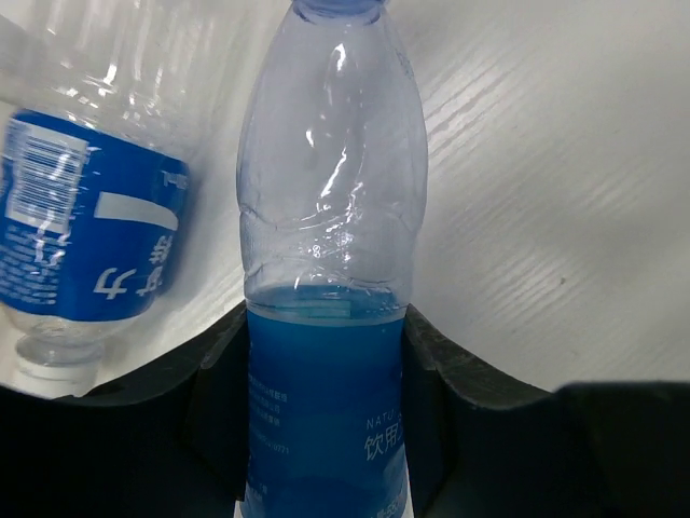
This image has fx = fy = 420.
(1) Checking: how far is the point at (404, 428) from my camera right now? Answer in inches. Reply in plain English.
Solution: In camera coordinates, the point at (404, 428) has a depth of 4.9 inches.
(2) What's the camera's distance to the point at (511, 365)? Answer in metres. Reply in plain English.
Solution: Along the camera's viewing axis, the point at (511, 365) is 0.186 metres out.
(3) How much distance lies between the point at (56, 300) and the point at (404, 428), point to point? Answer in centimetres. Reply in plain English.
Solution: In the real scene, the point at (56, 300) and the point at (404, 428) are separated by 13.1 centimetres, point to point.
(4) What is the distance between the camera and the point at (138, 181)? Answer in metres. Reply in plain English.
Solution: Seen from the camera, the point at (138, 181) lies at a depth of 0.155 metres.
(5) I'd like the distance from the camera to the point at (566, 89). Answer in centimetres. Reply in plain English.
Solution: The distance between the lens and the point at (566, 89) is 18.1 centimetres.
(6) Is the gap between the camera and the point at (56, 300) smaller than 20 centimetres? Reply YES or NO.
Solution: YES
